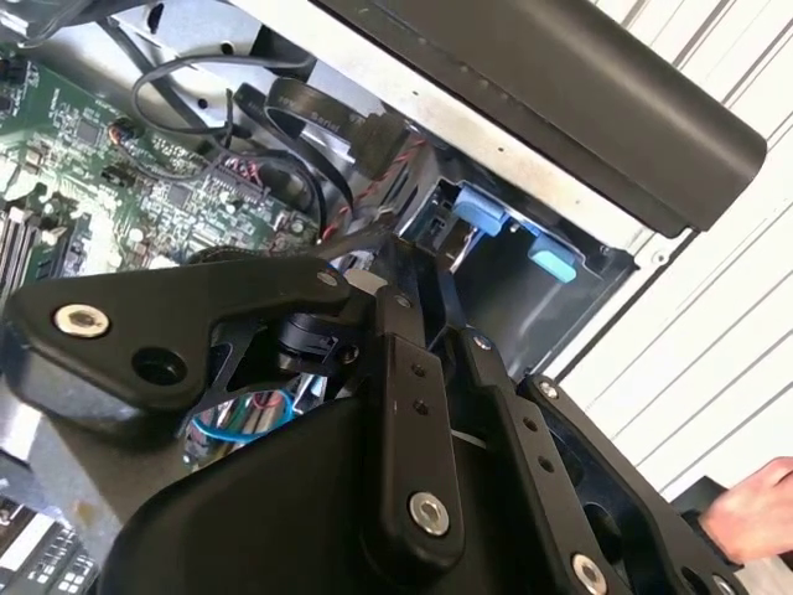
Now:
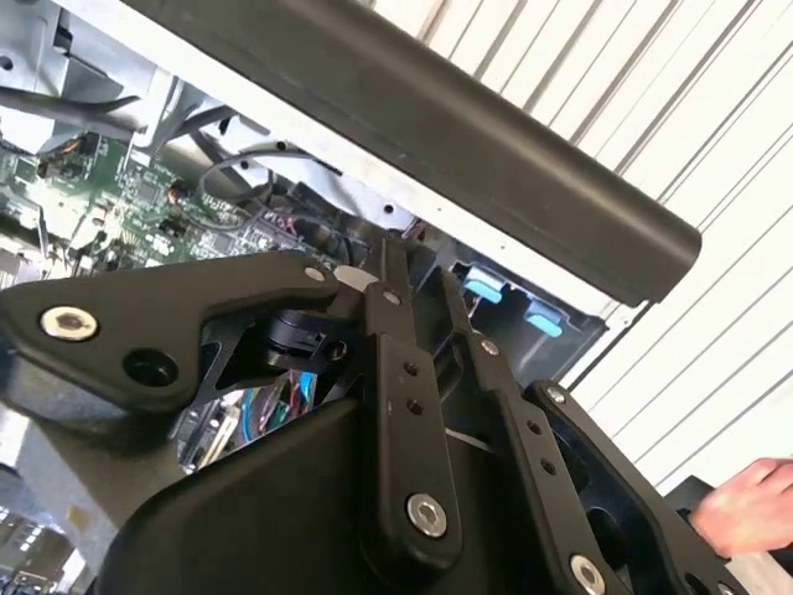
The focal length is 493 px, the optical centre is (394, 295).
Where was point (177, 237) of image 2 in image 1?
[124, 187]
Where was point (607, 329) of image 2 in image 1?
[636, 268]
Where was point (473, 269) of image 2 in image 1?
[466, 191]
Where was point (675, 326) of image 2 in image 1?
[696, 302]
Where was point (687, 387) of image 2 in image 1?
[706, 373]
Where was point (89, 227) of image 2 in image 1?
[24, 176]
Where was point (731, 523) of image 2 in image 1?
[744, 527]
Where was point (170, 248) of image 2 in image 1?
[117, 201]
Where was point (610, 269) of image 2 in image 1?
[645, 185]
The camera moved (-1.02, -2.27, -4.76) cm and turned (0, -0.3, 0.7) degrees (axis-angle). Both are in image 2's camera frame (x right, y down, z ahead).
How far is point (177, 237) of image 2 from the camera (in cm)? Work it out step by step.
Same point in image 1: (124, 187)
Lens distortion: small
Corrected for the turn = (124, 187) rotated by (0, 0.3, -0.7) degrees = (126, 191)
Disparity in x = 126 - 177 = -51 px
Pixels from centre = 126 - 394 = -268 px
Depth = (focal length * move right - pixels from centre * move ahead) / disparity = (493 * (-1.02) - (-268) * (-4.76)) / (-51) = (-502.86 - 1275.68) / (-51) = -1778.54 / (-51) = 34.9 cm
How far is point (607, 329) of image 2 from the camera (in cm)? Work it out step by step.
Same point in image 1: (636, 268)
Lens distortion: small
Corrected for the turn = (636, 268) rotated by (0, 0.3, -0.7) degrees = (639, 265)
Disparity in y = 265 - 329 = -64 px
Pixels from centre = 265 - 295 = -30 px
Depth = (focal length * move down - pixels from centre * move ahead) / disparity = (493 * (-2.27) - (-30) * (-4.76)) / (-64) = (-1119.11 - 142.8) / (-64) = -1261.91 / (-64) = 19.7 cm
